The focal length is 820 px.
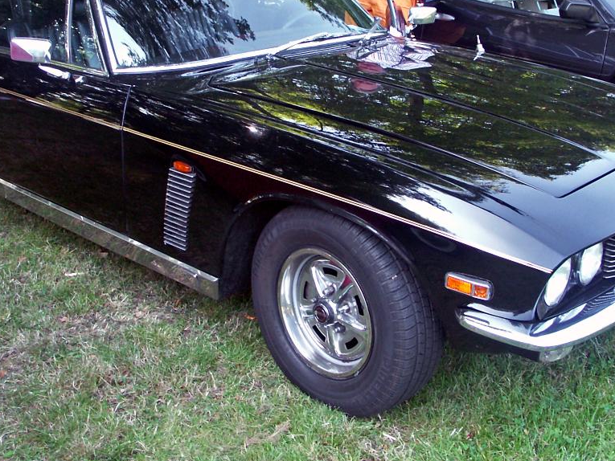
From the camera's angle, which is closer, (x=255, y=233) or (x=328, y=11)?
(x=255, y=233)

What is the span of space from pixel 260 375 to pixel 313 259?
61 cm

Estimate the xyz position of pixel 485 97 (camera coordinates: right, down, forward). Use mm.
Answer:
(731, -546, 3348)

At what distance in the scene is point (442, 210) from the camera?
8.38 ft

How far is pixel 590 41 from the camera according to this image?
565 cm

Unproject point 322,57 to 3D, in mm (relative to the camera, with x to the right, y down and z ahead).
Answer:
(70, -792, 3705)

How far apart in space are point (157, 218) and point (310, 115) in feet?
2.66

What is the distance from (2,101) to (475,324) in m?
2.60

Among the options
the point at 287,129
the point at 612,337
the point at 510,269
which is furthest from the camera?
the point at 612,337

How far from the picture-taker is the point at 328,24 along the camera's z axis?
399 cm

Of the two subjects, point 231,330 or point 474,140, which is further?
point 231,330

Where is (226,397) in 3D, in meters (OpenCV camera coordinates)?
(-0.31, 0.64, 3.18)

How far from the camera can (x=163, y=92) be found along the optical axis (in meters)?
3.28

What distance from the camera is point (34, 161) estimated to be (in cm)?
390

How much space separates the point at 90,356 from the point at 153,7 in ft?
5.05

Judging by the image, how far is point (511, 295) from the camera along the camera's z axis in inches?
99.0

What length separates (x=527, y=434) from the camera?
296cm

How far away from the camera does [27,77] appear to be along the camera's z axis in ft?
12.4

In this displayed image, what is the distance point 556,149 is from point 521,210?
48 centimetres

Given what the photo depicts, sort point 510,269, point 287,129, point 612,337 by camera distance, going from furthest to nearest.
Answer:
1. point 612,337
2. point 287,129
3. point 510,269

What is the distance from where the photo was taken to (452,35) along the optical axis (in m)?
6.30

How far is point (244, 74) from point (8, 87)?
125cm

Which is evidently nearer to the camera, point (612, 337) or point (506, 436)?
point (506, 436)
